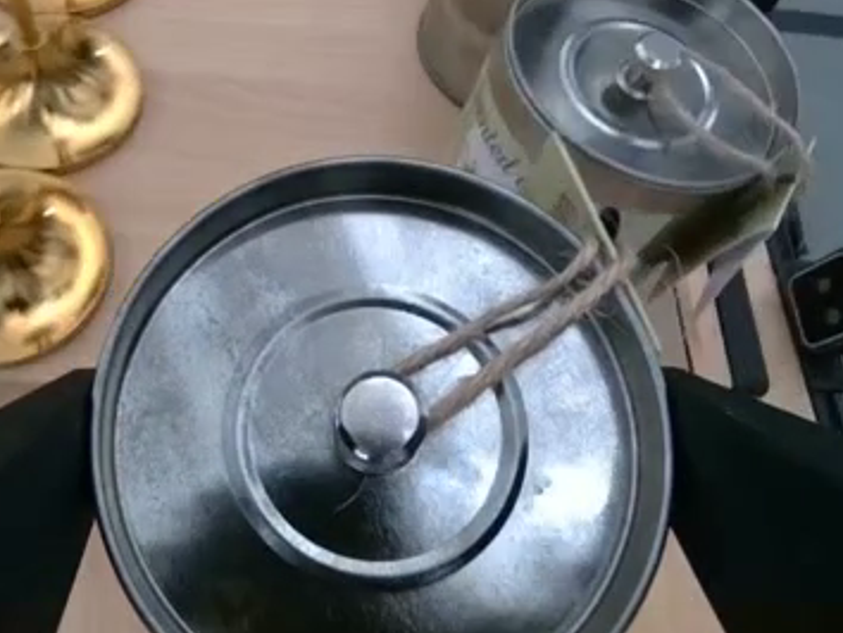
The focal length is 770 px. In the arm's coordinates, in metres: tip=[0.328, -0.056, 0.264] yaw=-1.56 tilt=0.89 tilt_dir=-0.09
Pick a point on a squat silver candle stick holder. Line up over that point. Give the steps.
Squat silver candle stick holder: at (375, 424)
Going straight down, the gripper lands at: (382, 410)
Offset right in the image ≈ -0.004 m
Offset up in the image ≈ -0.007 m
Image right, in the arm's axes = (cos(yaw), sin(yaw)) = (cos(-1.56), sin(-1.56)) = (0.011, -1.000)
Image up, in the arm's axes = (-sin(yaw), cos(yaw)) = (1.000, 0.011)
Move = offset right × image right + offset up × image up = -0.004 × (0.011, -1.000) + (-0.007) × (1.000, 0.011) = (-0.007, 0.004) m
Target = tip + move = (0.328, -0.056) + (-0.007, 0.004) = (0.321, -0.052) m
Distance to move = √((-0.007)² + 0.004²) = 0.008 m
Lined up before moving (within 0.02 m)? 0.008 < 0.02, so yes
